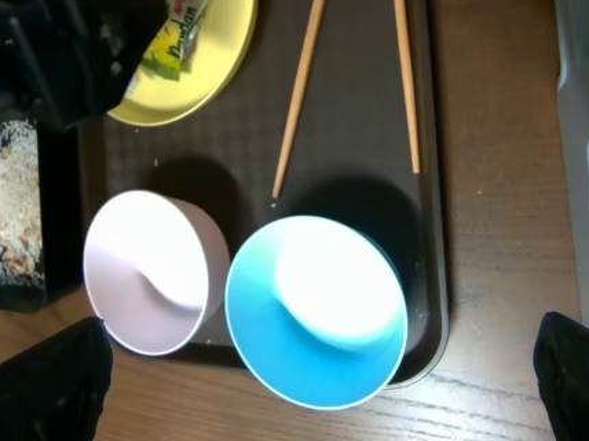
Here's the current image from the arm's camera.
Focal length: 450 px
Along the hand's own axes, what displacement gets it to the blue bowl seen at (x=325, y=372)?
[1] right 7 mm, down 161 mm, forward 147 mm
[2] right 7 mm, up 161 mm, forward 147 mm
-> [1] right 7 mm, down 161 mm, forward 147 mm
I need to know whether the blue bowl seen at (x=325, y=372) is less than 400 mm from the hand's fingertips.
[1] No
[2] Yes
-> [2] Yes
